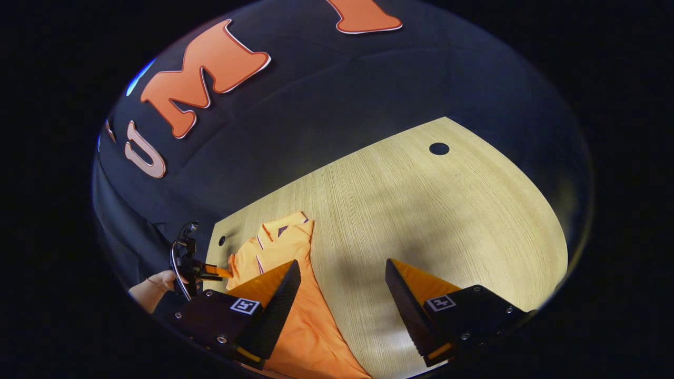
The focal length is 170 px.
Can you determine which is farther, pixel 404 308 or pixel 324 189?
pixel 324 189

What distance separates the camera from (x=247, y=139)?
1.278 ft

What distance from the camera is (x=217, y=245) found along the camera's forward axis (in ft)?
1.810

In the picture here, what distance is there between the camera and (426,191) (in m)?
0.326

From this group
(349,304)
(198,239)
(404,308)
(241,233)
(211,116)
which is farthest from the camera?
(198,239)

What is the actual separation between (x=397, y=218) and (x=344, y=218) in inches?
4.75

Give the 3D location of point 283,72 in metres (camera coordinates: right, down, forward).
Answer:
(-0.117, -0.294, 0.257)

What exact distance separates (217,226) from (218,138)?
533 mm

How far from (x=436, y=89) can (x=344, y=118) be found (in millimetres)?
291

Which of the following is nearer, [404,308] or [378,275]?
[404,308]

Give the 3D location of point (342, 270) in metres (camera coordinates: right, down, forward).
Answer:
(0.007, 0.167, 0.294)

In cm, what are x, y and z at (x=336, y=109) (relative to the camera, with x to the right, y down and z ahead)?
(-0.3, -23.8, 37.1)

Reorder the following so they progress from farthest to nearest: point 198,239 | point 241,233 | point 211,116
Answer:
point 198,239 → point 241,233 → point 211,116

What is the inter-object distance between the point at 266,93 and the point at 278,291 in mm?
407

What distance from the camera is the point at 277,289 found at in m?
0.092

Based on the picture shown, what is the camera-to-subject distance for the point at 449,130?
0.398 meters

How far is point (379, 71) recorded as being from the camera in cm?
28.6

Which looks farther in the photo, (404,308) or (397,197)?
(397,197)

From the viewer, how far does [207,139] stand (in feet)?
1.123

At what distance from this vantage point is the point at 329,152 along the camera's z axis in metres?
0.502

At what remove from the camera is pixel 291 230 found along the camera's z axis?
406 mm

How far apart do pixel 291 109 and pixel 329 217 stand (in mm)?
311

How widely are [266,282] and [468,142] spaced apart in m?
0.528
